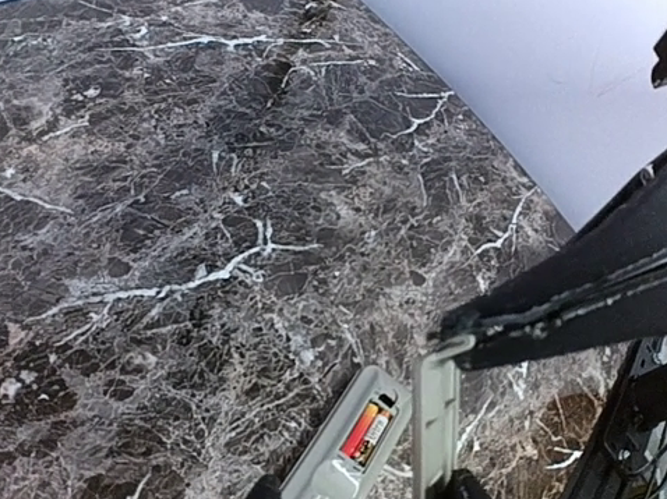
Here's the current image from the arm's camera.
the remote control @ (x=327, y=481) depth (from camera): 10.6 inches.
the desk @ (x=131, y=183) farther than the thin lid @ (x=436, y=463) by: 10.2 inches.
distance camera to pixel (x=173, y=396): 11.0 inches.
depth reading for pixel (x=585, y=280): 2.8 inches.
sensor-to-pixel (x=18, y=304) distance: 10.3 inches.
